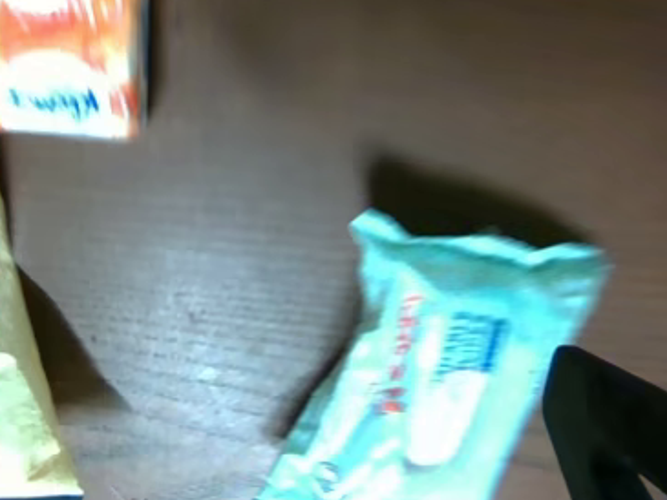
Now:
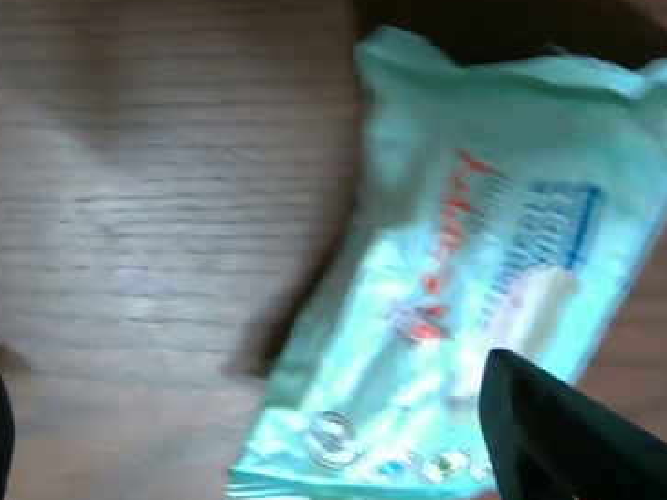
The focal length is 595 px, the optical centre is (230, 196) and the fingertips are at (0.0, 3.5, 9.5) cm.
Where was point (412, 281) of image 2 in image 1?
[381, 370]
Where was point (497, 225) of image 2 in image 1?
[434, 337]
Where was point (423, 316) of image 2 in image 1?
[389, 395]
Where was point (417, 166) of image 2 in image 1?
[382, 296]
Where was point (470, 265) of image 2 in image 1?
[417, 362]
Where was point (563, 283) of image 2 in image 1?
[482, 381]
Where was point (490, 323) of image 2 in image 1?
[432, 404]
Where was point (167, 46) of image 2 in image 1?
[241, 206]
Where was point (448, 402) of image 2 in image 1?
[405, 461]
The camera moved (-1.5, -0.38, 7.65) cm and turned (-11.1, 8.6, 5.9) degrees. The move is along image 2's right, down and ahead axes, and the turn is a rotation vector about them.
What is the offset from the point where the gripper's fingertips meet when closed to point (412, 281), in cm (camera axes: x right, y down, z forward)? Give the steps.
In image 1: (381, 370)
Lens distortion: small
Corrected for the turn = (381, 370) rotated by (11.1, -8.6, -5.9) degrees = (295, 236)
Shift in x = 295 - 412 = -117 px
Pixels from centre = 295 - 230 = 65 px
Depth = (focal length * move right - pixels from centre * move ahead) / shift = (595 * (-1.5) - 65 * 7.65) / (-117) = (-892.5 - 497.25) / (-117) = -1389.75 / (-117) = 11.9 cm
Right of the camera = (x - centre x) * depth / focal length = (412 - 230) * 11.9 / 595 = 3.6 cm
Down from the camera = (y - centre y) * depth / focal length = (281 - 196) * 11.9 / 595 = 1.7 cm
From the fingertips = (right, down, depth) - fingertips = (3.6, 1.7, 11.9) - (0.0, 3.5, 9.5) = (3.6, -1.8, 2.4) cm
Between the fingers? no
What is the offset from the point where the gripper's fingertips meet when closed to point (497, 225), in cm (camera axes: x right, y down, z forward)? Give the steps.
In image 1: (434, 337)
Lens distortion: small
Corrected for the turn = (434, 337) rotated by (11.1, -8.6, -5.9) degrees = (342, 200)
Shift in x = 342 - 497 = -155 px
Pixels from centre = 342 - 230 = 112 px
Depth = (focal length * move right - pixels from centre * move ahead) / shift = (595 * (-1.5) - 112 * 7.65) / (-155) = (-892.5 - 856.8) / (-155) = -1749.3 / (-155) = 11.3 cm
Right of the camera = (x - centre x) * depth / focal length = (497 - 230) * 11.3 / 595 = 5.1 cm
Down from the camera = (y - centre y) * depth / focal length = (225 - 196) * 11.3 / 595 = 0.6 cm
From the fingertips = (right, down, depth) - fingertips = (5.1, 0.6, 11.3) - (0.0, 3.5, 9.5) = (5.1, -2.9, 1.8) cm
Between the fingers? no
